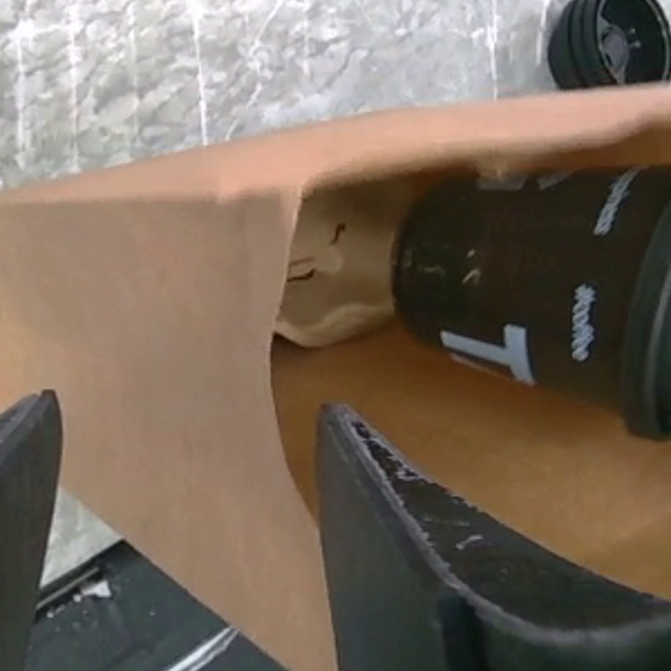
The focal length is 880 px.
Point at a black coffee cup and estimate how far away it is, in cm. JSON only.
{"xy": [605, 285], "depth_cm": 24.7}
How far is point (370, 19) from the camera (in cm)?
55.8
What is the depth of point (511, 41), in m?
0.616
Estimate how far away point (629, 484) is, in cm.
28.1
